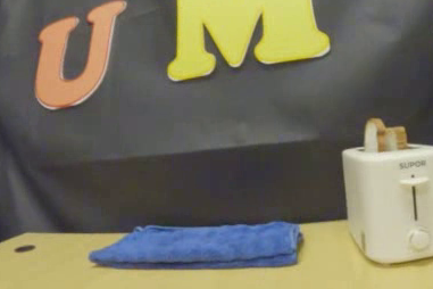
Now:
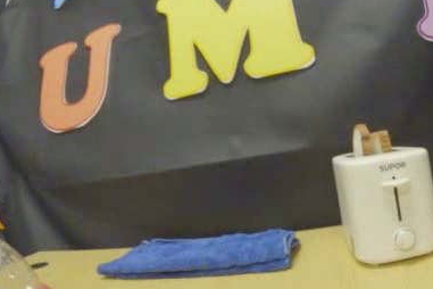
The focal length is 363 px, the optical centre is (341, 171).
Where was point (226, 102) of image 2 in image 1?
[234, 87]
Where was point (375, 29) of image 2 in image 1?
[394, 22]
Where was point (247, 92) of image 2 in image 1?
[256, 78]
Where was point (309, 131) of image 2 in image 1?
[318, 122]
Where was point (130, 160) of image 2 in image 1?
[127, 143]
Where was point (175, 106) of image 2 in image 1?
[179, 88]
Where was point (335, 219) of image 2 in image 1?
[340, 213]
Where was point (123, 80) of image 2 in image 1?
[125, 58]
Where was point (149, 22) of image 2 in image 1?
[157, 0]
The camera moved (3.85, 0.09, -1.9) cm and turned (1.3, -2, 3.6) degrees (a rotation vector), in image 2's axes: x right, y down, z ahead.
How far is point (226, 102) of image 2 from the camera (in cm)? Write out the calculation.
Match in image 1: (234, 87)
Lens distortion: too large to triangulate
Depth ≈ 75.1 cm
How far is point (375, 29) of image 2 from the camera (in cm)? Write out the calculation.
Match in image 1: (394, 22)
Lens distortion: too large to triangulate
Depth ≈ 68.4 cm
